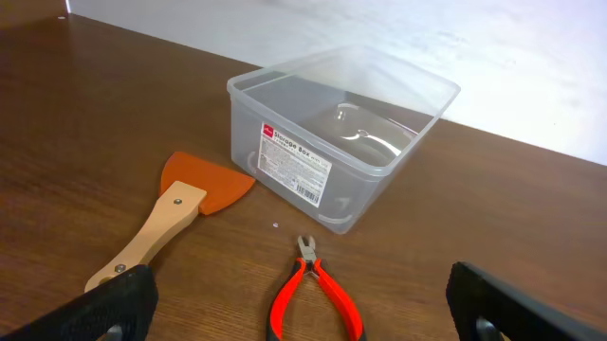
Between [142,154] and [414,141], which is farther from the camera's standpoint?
[142,154]

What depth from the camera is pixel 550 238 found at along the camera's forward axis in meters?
0.396

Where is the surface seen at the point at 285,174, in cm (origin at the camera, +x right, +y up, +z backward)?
(-1.9, -0.3, -31.2)

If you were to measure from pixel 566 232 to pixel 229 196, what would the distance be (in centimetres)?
44.6

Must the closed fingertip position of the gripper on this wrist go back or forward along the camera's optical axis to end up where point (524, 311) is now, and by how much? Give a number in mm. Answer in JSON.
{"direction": "back", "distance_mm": 31}

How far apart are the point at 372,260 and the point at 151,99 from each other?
0.367 meters

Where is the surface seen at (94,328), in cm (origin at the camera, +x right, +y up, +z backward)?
(-4.7, -3.5, -6.8)

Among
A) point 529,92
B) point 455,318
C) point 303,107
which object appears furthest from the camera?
point 529,92

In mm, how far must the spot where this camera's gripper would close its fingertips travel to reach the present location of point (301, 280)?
185

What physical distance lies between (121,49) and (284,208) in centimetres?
43.9

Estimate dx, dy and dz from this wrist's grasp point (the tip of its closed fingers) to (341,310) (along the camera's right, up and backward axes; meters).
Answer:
(0.031, -0.080, -0.155)

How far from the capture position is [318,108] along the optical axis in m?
0.517

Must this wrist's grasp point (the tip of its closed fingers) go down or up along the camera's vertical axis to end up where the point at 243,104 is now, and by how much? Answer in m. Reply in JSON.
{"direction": "up", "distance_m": 0.098}

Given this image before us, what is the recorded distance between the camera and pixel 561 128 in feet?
1.934

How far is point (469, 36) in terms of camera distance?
520 mm

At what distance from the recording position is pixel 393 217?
1.182ft

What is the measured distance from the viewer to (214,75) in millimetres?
535

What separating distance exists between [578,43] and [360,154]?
0.416 meters

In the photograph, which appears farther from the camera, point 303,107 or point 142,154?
point 303,107

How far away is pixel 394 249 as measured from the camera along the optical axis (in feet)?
1.055

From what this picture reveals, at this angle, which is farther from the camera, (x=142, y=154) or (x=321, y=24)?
(x=321, y=24)

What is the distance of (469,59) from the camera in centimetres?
54.2

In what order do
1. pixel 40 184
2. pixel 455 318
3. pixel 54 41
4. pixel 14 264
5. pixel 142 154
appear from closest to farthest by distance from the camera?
pixel 455 318, pixel 14 264, pixel 40 184, pixel 142 154, pixel 54 41

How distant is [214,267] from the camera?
262mm

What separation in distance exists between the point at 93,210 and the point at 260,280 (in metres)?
0.165

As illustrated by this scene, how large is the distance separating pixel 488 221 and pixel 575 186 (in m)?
0.260

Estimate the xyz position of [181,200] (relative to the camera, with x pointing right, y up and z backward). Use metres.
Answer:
(-0.114, -0.027, -0.285)
